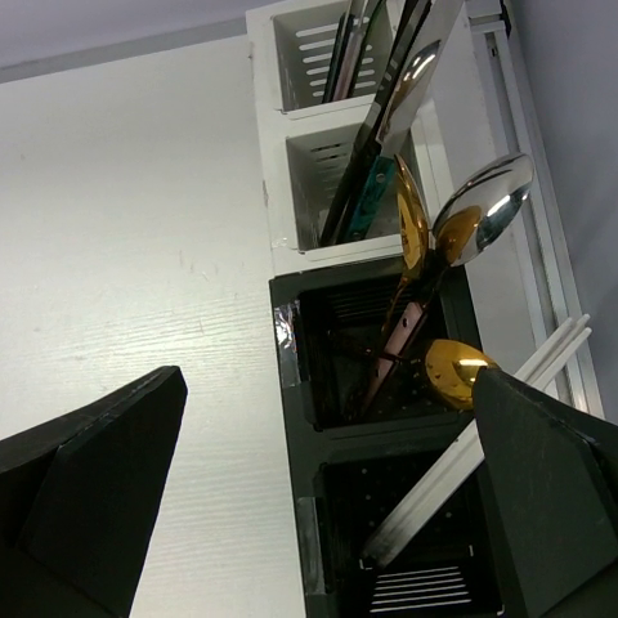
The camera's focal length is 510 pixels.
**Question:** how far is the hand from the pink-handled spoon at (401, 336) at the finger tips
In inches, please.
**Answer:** Approximately 5.9 inches.

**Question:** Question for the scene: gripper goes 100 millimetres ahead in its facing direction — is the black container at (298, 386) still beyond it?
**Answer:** No.

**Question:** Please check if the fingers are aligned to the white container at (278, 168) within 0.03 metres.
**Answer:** No.

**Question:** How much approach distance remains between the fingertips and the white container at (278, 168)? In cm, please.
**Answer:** Approximately 17.5 centimetres.

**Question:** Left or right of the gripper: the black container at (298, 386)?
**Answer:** Left.

